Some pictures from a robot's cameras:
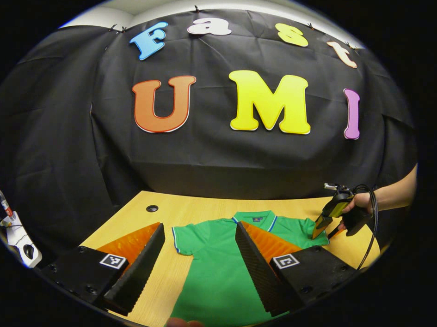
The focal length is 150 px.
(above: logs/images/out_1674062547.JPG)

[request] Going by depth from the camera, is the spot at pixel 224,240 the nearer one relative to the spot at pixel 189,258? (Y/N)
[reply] N
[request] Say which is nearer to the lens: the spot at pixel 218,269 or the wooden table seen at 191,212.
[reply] The spot at pixel 218,269
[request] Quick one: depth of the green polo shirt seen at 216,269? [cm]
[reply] 11 centimeters
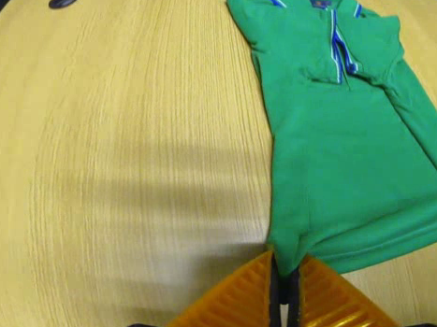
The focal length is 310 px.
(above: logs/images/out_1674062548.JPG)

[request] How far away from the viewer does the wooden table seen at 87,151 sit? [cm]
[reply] 26 centimeters
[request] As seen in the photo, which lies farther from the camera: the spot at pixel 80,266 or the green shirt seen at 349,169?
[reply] The green shirt seen at 349,169
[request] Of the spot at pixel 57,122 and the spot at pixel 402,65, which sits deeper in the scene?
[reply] The spot at pixel 402,65
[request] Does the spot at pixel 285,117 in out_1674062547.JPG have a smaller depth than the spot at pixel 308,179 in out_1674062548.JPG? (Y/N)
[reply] Y
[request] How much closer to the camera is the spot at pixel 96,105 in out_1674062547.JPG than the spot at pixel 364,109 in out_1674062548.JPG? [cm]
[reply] 11 centimeters
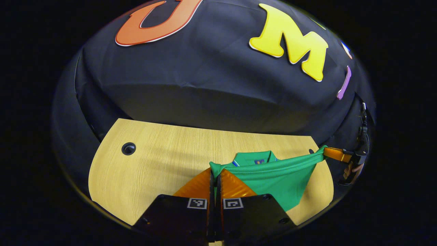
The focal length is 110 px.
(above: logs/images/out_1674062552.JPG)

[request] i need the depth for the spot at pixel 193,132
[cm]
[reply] 35 centimeters
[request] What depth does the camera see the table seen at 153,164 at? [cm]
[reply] 23 centimeters
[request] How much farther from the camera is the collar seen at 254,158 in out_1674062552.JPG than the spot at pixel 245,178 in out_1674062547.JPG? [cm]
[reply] 8 centimeters
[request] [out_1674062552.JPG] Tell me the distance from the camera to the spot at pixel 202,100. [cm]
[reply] 29 centimeters
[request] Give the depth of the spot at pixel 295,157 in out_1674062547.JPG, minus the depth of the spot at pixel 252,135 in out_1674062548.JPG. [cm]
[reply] -6 centimeters
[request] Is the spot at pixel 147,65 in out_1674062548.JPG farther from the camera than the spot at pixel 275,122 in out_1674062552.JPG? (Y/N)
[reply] N
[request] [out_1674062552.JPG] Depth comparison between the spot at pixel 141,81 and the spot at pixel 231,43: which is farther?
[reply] The spot at pixel 141,81
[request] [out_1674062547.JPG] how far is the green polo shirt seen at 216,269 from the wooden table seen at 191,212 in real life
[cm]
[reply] 11 centimeters
